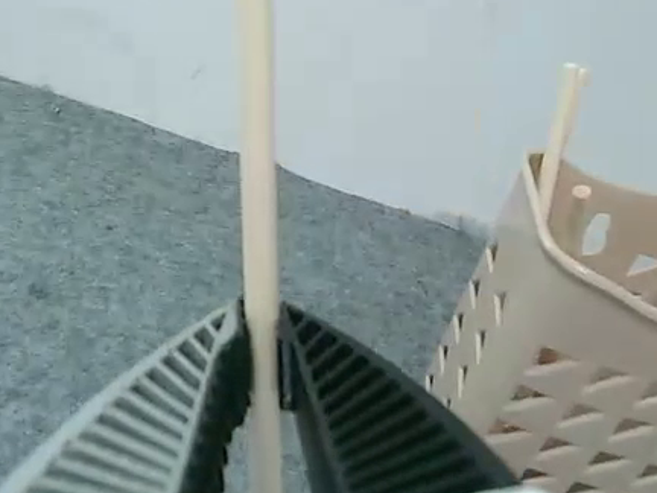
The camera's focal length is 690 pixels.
How big is the depth gap between the stick seen at (254, 140) and the surface at (92, 467)?
A: 38 mm
B: 68 mm
A
The surface at (304, 368) closer than the surface at (130, 14)?
A: No
B: Yes
B
Please tell me the depth of the surface at (441, 470) as seen from the camera.
A: 88 mm
B: 47 mm
C: 168 mm
A
distance camera the surface at (139, 384)
A: 315 mm
B: 181 mm
C: 104 mm
C
